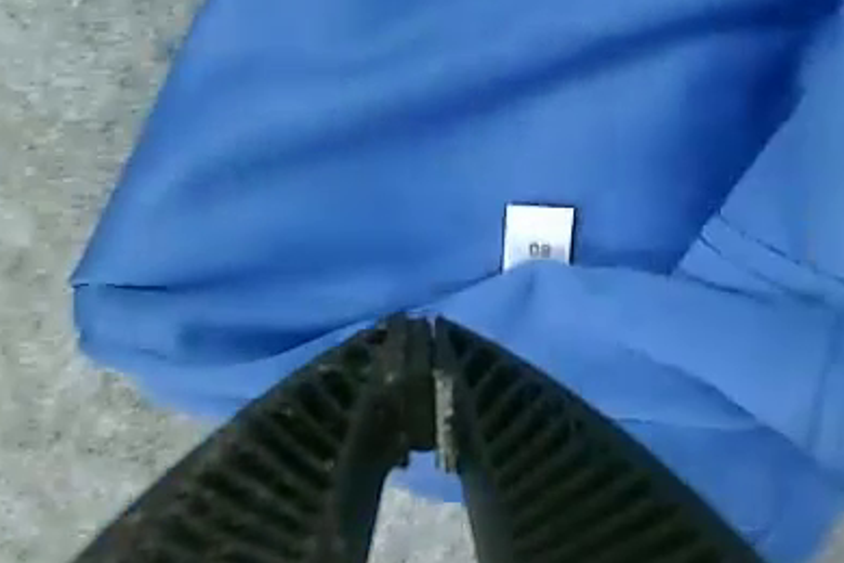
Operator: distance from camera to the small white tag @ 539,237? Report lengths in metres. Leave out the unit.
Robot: 0.22
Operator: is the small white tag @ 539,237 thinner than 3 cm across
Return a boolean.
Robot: true
